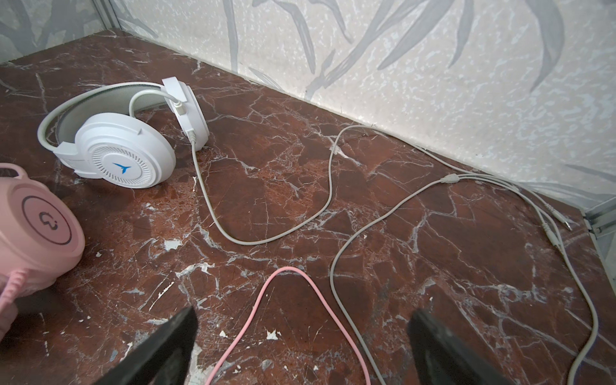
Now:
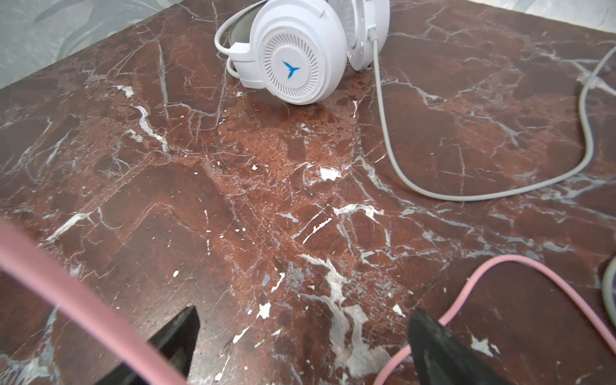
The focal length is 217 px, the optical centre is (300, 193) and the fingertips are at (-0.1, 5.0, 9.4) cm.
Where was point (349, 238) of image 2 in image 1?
[188, 294]
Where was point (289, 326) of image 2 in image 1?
out of view
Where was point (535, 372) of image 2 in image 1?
[298, 338]
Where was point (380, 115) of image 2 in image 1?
[208, 191]
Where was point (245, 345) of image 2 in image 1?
out of view
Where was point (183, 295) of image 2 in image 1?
out of view
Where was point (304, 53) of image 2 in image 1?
[131, 157]
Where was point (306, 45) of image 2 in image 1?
[131, 153]
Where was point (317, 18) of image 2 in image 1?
[136, 135]
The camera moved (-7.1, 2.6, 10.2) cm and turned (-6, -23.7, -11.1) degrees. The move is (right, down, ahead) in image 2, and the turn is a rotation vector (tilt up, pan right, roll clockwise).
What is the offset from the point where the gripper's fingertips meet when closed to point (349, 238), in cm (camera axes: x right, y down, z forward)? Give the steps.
Same point in image 1: (188, 294)
Lens distortion: small
With the camera's turn undone = (188, 294) rotated by (6, 23.7, 11.1) degrees = (276, 246)
Parallax in x = 276 − 349 = -73 px
Pixels from centre = 276 − 300 = -24 px
Depth = (focal length × move right − pixels from centre × move ahead) / parallax = (217 × (-7.1) − (-24) × 10.2) / (-73) = (-1540.7 − (-244.8)) / (-73) = -1295.9 / (-73) = 17.8 cm
Right of the camera ≈ 4.0 cm
Down from the camera ≈ 3.5 cm
From the fingertips = (right, down, depth) − fingertips = (4.0, 3.5, 17.8) − (-0.1, 5.0, 9.4) = (4.1, -1.5, 8.4) cm
Between the fingers? no
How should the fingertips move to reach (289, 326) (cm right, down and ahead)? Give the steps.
Same point in image 1: out of view, so can't triangulate
Depth ≈ 15.4 cm
Right of the camera ≈ -0.8 cm
Down from the camera ≈ 8.8 cm
From the fingertips = (right, down, depth) − fingertips = (-0.8, 8.8, 15.4) − (-0.1, 5.0, 9.4) = (-0.7, 3.8, 6.0) cm
Between the fingers? no
